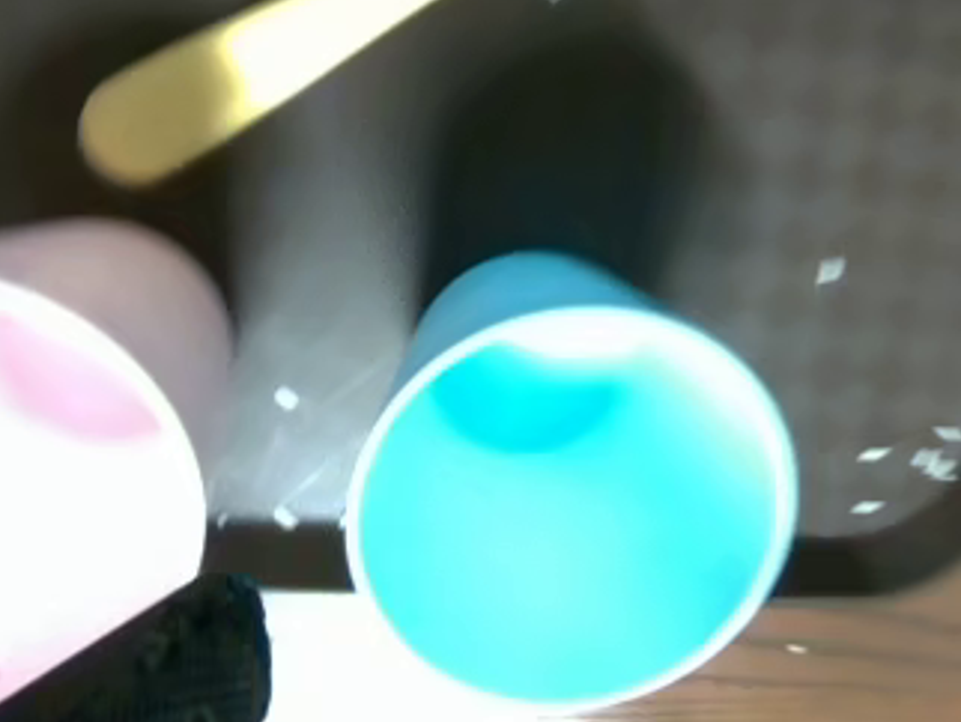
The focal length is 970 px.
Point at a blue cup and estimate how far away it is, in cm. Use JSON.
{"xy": [571, 487], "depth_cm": 23.2}
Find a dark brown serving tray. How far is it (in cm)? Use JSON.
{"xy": [744, 123], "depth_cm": 24.2}
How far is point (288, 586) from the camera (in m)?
0.248
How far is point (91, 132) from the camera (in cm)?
20.8
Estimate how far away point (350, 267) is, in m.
0.232
